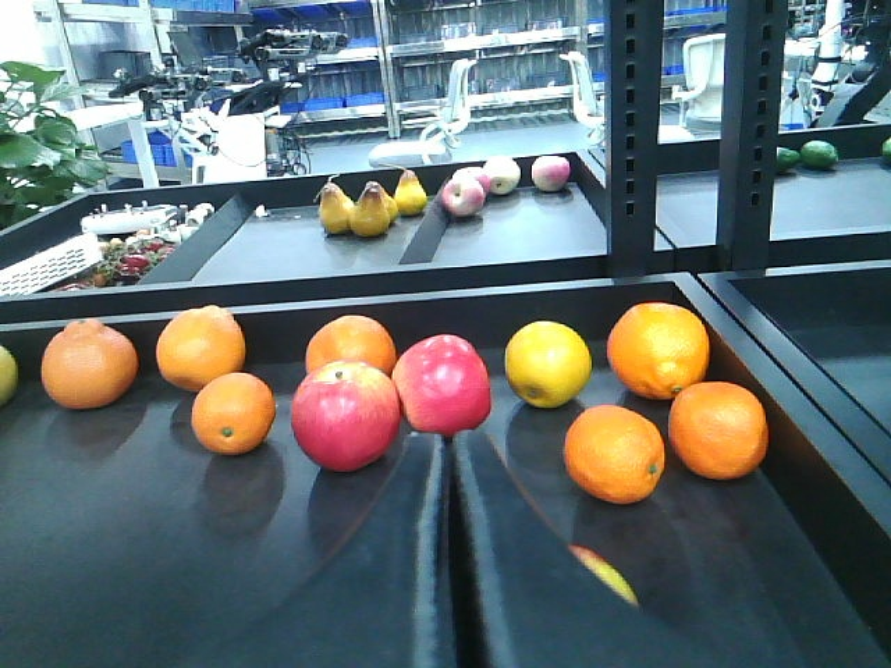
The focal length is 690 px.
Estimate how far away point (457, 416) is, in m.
0.611
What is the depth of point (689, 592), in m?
0.456
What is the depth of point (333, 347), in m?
0.701
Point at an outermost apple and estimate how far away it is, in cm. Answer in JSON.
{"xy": [344, 407], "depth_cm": 58.4}
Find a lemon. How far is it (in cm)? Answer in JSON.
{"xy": [546, 355], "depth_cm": 65.3}
